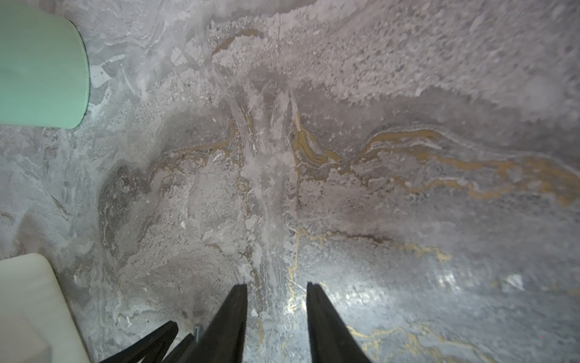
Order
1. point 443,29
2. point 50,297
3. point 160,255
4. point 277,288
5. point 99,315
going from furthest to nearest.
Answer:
point 50,297 → point 99,315 → point 160,255 → point 277,288 → point 443,29

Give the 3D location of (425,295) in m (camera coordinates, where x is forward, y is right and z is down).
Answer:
(0.102, 0.074, 0.055)

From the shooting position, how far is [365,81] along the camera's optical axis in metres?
0.10

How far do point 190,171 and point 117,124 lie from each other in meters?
0.10

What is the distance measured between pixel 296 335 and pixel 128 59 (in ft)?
0.80

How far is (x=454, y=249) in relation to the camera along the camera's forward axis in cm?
9.5

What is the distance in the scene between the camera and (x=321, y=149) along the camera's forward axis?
11.6 centimetres

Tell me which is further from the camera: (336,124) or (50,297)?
(50,297)

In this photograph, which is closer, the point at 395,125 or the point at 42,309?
the point at 395,125

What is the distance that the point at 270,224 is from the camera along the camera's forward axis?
0.445ft

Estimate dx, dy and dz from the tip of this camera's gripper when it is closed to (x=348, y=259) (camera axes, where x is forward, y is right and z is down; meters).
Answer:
(0.021, 0.040, -0.007)

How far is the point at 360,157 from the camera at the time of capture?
0.11 m

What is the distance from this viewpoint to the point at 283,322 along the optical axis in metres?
0.14

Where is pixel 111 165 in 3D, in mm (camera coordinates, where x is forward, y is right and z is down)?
(206, -169, -12)

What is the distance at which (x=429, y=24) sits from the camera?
8.9 cm

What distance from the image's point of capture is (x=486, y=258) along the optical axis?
0.09 meters

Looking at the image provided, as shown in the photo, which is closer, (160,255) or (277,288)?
(277,288)

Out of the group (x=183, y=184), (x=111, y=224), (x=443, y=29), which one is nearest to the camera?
(x=443, y=29)

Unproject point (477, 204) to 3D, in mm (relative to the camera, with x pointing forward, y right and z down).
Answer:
(90, 88, 11)

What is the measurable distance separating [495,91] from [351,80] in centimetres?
5.8

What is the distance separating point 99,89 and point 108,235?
143 millimetres

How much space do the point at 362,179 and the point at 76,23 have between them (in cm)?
30.2

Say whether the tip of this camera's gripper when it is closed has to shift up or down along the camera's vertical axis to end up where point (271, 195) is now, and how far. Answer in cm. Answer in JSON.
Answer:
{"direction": "up", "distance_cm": 4.0}

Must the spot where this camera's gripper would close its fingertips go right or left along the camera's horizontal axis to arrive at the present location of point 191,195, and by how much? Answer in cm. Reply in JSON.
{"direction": "left", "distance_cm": 7.0}

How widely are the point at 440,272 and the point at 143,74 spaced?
23.9 centimetres

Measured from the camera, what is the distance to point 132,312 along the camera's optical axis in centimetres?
22.2

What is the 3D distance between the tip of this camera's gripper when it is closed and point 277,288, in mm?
48
